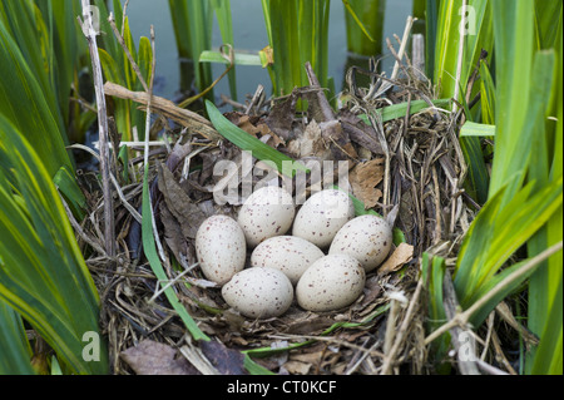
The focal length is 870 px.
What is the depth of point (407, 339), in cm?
47.8
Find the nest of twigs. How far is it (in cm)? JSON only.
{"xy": [188, 200], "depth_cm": 62.0}
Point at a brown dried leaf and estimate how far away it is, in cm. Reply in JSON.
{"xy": [156, 360], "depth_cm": 50.4}
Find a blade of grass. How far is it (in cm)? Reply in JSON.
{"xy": [252, 143], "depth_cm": 63.0}
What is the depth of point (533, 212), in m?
0.445
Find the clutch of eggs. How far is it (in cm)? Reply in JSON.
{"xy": [291, 252], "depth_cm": 59.7}
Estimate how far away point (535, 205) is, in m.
0.441
